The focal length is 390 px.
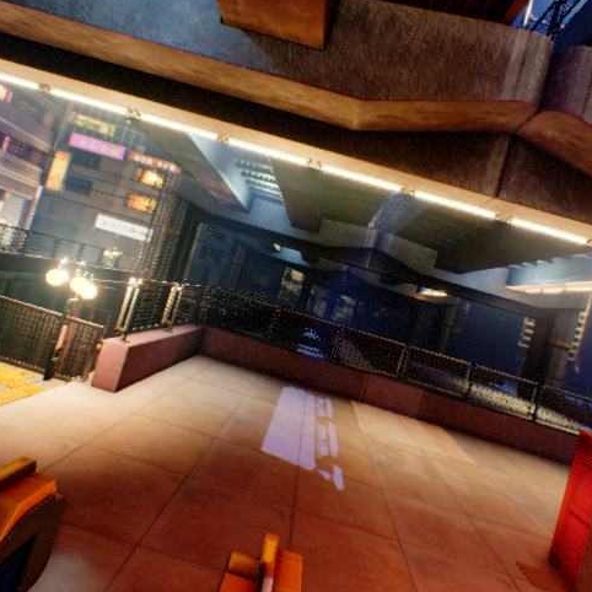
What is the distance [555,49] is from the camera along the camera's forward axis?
33.0 feet

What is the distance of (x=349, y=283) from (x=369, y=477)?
50.3 metres

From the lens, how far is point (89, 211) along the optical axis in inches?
1690

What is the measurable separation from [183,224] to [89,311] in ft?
32.4

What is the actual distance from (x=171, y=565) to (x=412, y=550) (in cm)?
313

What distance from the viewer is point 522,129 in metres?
8.45

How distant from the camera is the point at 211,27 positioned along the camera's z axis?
7703 millimetres

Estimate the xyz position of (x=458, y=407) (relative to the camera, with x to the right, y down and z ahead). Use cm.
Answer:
(529, 357, 1271)

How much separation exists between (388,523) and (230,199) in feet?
78.0

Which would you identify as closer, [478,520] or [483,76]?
[478,520]

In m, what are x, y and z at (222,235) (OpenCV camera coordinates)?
(-10.38, -8.84, 56.51)

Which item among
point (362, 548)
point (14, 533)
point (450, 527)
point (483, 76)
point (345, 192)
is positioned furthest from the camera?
point (345, 192)

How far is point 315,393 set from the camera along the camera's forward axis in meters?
12.3

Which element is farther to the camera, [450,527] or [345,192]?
[345,192]

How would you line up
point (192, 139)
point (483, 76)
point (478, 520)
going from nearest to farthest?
point (478, 520), point (483, 76), point (192, 139)

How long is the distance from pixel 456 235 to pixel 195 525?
23.1 meters

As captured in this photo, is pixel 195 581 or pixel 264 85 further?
pixel 264 85

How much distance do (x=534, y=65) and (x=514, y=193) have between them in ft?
8.52

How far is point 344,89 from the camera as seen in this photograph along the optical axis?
7560 millimetres

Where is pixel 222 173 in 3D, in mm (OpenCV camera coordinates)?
(-3892, -6613, 21015)

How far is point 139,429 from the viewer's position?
21.5 feet

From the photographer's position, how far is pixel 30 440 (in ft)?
17.5

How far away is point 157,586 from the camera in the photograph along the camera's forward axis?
11.9 feet
